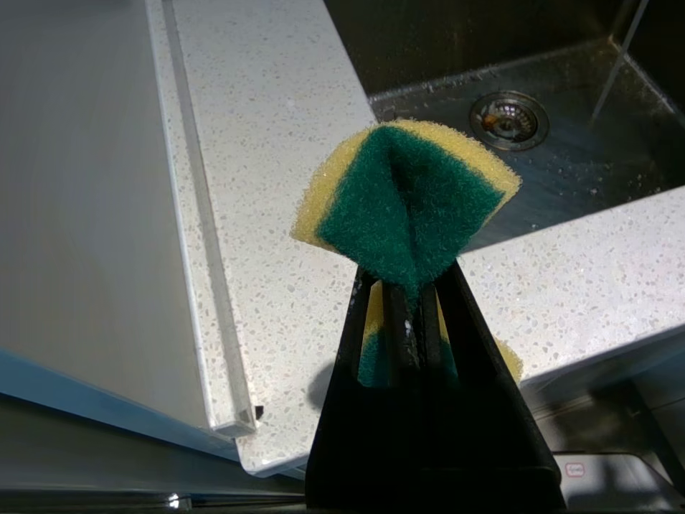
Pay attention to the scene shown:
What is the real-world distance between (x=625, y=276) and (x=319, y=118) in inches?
11.12

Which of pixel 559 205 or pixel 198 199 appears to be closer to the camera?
pixel 198 199

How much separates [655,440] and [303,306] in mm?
975

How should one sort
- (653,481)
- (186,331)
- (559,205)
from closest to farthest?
(186,331) < (559,205) < (653,481)

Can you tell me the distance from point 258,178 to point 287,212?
0.05m

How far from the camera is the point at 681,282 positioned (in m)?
0.33

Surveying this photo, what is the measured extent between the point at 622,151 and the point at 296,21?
19.34 inches

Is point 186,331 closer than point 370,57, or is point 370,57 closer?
point 186,331

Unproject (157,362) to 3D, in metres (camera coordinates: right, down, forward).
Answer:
(-0.086, 0.049, 0.219)

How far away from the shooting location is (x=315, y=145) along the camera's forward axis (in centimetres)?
40.8

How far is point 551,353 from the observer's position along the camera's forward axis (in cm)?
30.4

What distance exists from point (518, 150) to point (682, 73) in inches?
10.37

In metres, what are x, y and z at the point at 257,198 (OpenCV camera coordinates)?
(-0.068, -0.047, 0.383)

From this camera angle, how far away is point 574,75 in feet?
2.40

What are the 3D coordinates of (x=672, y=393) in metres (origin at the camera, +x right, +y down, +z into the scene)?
(0.643, 0.266, 0.869)

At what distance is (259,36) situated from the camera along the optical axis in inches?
19.07

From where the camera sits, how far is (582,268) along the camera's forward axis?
33.3 cm

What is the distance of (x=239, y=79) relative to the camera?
1.492ft

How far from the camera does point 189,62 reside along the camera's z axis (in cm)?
46.8

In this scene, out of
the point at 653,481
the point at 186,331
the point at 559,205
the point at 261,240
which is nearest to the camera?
the point at 186,331

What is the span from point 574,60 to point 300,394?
725 millimetres

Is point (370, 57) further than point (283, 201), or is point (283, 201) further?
point (370, 57)

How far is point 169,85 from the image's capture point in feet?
1.29
